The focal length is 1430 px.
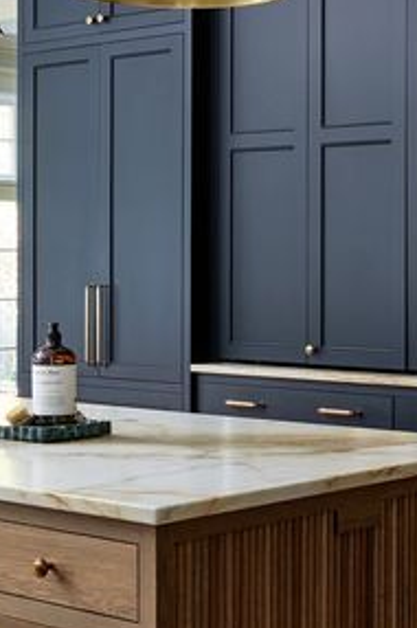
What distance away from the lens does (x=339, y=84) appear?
4932 mm

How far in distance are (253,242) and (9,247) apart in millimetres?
3753

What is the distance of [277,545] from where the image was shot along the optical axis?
2390mm

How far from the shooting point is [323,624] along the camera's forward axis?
8.13 feet

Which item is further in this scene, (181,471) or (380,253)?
(380,253)

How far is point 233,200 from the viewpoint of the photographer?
208 inches

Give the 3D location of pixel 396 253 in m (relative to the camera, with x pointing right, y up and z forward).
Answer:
(0.63, 0.20, 4.80)

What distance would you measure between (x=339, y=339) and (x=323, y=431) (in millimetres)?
1853

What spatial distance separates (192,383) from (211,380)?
0.10m

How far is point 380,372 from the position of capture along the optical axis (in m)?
4.83

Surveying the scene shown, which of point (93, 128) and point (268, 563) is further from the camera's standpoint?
point (93, 128)

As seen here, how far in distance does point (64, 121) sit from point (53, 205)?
1.11 ft

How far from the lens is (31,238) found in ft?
19.4

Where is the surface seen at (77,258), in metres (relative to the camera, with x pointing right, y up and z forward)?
(-0.52, 0.22, 5.75)

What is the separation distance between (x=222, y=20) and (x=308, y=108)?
54 centimetres

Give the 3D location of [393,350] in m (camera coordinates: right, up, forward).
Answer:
(0.63, -0.12, 4.80)

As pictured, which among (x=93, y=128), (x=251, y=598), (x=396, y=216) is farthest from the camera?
(x=93, y=128)

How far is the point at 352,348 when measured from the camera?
4.92m

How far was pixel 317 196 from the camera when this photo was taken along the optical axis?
16.4 ft

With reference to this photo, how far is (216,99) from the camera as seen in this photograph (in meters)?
5.32

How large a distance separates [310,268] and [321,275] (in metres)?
0.05

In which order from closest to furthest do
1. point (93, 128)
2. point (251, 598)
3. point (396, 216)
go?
point (251, 598) → point (396, 216) → point (93, 128)
